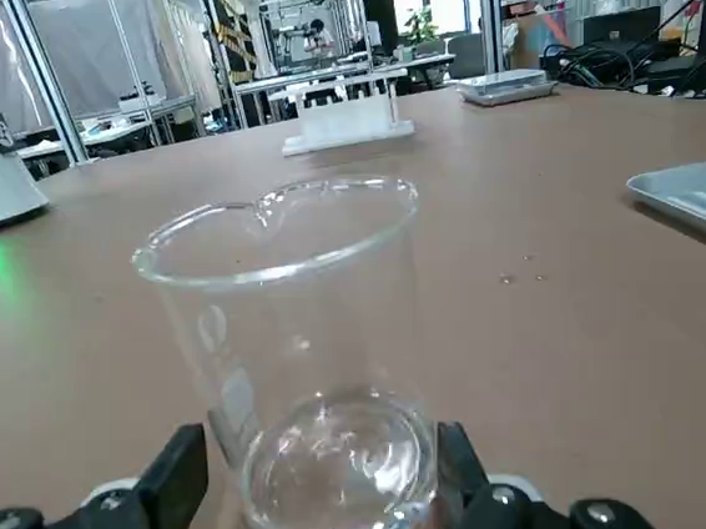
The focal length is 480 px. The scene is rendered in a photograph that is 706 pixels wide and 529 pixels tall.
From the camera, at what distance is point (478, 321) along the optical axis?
0.812 feet

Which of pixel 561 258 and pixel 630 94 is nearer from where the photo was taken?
pixel 561 258

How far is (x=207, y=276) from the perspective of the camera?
0.134 meters

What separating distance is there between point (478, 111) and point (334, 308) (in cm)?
82.5

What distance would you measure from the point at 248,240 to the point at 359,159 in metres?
0.552

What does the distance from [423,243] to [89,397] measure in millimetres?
232

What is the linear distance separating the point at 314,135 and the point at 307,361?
703 mm

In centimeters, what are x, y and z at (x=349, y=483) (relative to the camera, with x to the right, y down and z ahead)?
(-0.1, 7.1, 15.7)

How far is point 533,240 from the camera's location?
32.5 centimetres

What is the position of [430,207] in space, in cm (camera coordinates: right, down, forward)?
(6.9, -5.0, 42.8)

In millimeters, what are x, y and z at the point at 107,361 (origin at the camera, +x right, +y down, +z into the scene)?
(-142, 56, 279)

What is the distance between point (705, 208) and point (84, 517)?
1.200ft

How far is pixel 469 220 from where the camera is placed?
0.381 meters

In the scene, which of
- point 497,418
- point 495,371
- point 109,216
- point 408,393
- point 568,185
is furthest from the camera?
point 109,216

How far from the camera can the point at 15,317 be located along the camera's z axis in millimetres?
366

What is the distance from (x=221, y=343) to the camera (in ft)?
0.438

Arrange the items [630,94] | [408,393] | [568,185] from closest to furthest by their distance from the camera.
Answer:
1. [408,393]
2. [568,185]
3. [630,94]

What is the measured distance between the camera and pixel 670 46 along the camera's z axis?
0.963 meters

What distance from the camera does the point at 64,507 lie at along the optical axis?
18.1 centimetres

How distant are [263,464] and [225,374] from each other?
4.6cm

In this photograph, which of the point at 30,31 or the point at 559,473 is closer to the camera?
the point at 559,473

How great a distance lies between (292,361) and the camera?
13.5 centimetres

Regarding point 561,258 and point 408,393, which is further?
point 561,258
